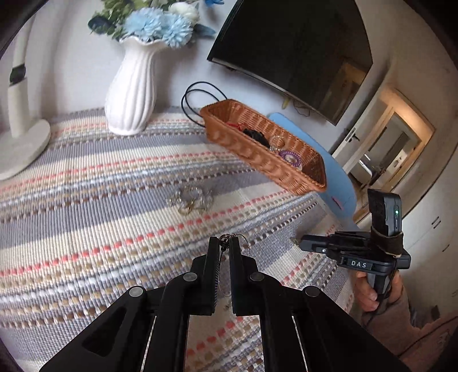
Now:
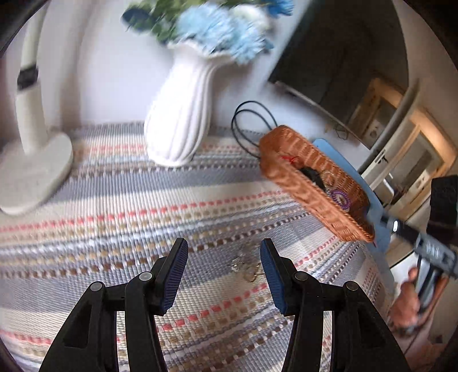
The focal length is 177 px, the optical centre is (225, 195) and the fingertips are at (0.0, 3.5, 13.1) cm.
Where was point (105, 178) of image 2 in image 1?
[74, 146]
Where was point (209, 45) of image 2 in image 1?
[145, 36]
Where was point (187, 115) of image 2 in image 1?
[134, 92]
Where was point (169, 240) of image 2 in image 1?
[118, 183]
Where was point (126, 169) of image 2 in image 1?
[91, 139]
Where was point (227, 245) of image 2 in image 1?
[166, 187]
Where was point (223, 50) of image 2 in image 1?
[157, 39]
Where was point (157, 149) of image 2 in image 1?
[114, 123]
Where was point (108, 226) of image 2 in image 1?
[73, 176]
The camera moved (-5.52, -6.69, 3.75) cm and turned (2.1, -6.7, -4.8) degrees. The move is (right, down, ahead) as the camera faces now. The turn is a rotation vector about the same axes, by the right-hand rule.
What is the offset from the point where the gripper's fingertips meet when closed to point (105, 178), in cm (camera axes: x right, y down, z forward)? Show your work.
In image 1: (74, 146)
Lens distortion: too large to triangulate
Depth by eye ≈ 19.0 cm
Right of the camera ≈ -15.5 cm
Down from the camera ≈ -2.3 cm
Offset = (right, down, depth) − fingertips = (-15.5, -2.3, 19.0) − (0.0, 3.5, 13.1) = (-15.5, -5.8, 5.9) cm
Between the fingers? no
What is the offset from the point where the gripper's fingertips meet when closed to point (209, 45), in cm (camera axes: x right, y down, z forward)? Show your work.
In image 1: (145, 36)
Lens distortion: too large to triangulate
Depth by eye ≈ 12.3 cm
Right of the camera ≈ -1.5 cm
Down from the camera ≈ -14.3 cm
Offset = (right, down, depth) − fingertips = (-1.5, -14.3, 12.3) − (0.0, 3.5, 13.1) = (-1.5, -17.8, -0.8) cm
Between the fingers? no
